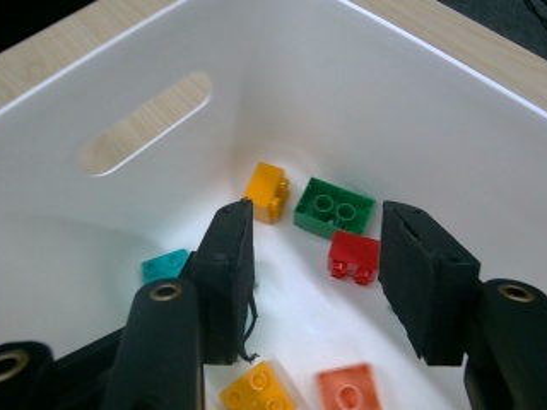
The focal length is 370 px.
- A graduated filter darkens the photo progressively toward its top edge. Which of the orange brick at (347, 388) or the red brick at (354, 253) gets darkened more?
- the red brick
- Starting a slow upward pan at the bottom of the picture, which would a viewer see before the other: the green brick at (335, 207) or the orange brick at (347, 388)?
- the orange brick
